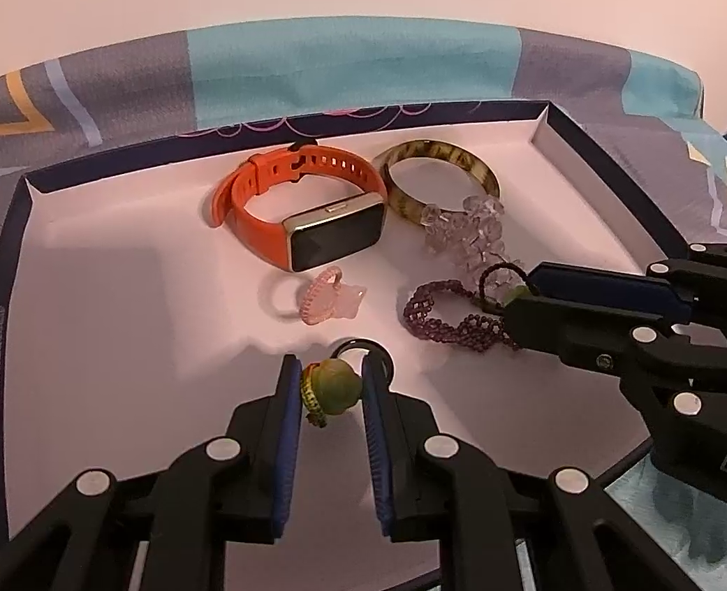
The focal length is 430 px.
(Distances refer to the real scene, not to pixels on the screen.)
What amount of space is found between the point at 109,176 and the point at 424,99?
0.742ft

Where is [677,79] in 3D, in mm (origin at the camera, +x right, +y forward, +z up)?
(405, 381, 255)

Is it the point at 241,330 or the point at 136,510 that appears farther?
the point at 241,330

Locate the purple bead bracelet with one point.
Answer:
(447, 309)

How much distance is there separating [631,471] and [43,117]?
14.18 inches

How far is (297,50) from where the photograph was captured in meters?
0.237

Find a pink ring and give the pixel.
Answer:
(315, 295)

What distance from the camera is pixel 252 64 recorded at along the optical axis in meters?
0.232

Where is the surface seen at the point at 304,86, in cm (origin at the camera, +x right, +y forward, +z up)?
(-3.7, 25.5, 13.6)

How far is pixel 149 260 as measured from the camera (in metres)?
0.161

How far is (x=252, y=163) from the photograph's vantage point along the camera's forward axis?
179 millimetres

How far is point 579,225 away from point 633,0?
316mm

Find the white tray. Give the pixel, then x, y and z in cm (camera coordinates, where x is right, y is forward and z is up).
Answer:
[101,287], at (-10.5, 15.0, 0.1)

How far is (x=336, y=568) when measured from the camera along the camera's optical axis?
0.109 metres

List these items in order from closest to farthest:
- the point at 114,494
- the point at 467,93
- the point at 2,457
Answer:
the point at 114,494, the point at 2,457, the point at 467,93

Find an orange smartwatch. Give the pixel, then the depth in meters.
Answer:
(309,218), 0.153 meters

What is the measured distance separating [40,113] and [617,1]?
0.501 metres

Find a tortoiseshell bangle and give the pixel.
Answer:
[437,165]

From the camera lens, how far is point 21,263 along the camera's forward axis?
13.4cm

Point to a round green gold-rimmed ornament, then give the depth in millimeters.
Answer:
[329,387], 118 millimeters

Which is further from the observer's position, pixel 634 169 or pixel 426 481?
pixel 634 169

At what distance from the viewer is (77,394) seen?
12.4 cm

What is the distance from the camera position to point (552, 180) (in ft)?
0.760
